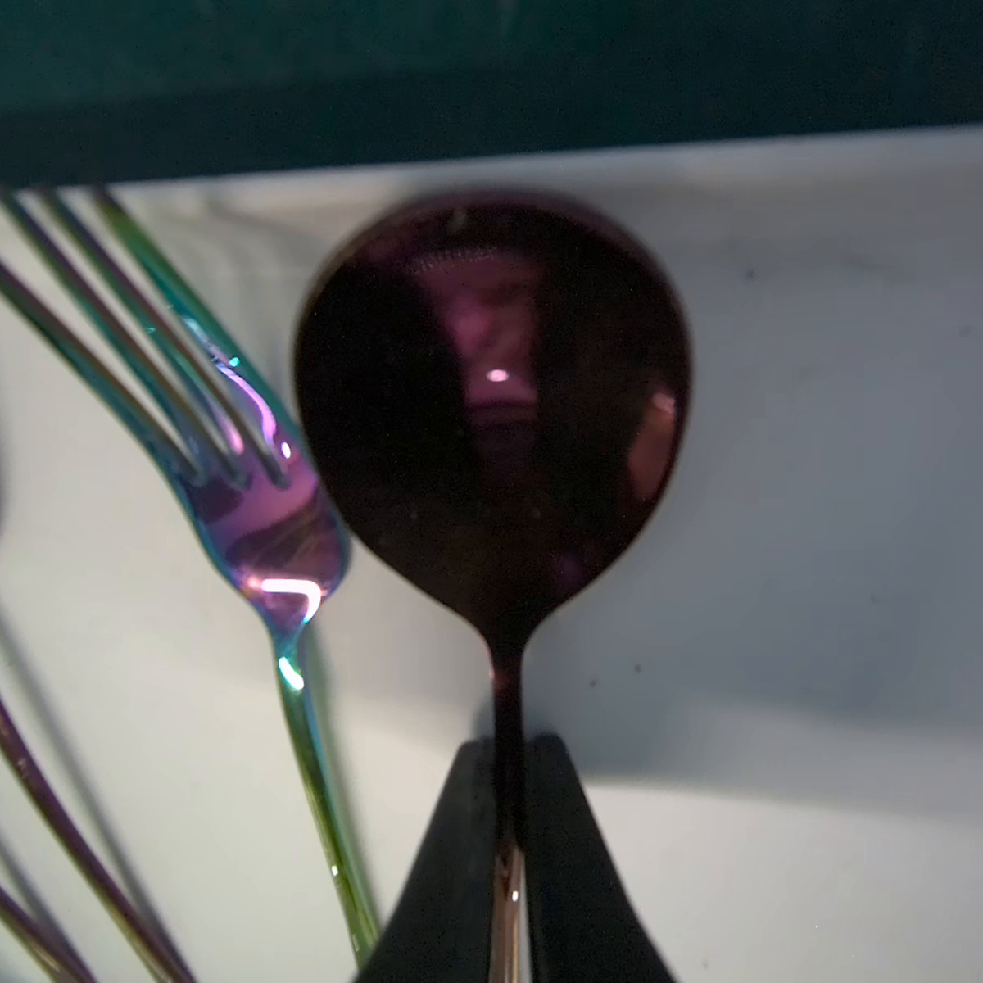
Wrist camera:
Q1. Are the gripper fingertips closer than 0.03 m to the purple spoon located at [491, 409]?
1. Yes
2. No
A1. 2

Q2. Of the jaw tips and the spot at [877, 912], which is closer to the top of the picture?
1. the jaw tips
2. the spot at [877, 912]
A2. 1

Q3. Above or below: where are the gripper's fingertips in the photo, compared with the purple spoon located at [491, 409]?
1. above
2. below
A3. 2

